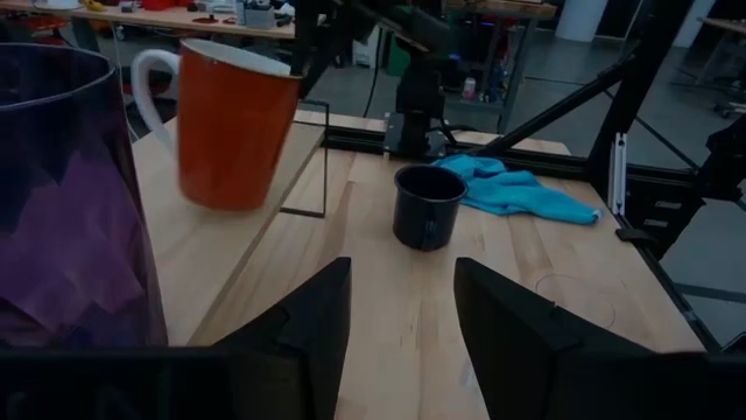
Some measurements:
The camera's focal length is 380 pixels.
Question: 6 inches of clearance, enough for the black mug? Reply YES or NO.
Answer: YES

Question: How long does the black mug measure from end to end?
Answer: About 4.9 inches

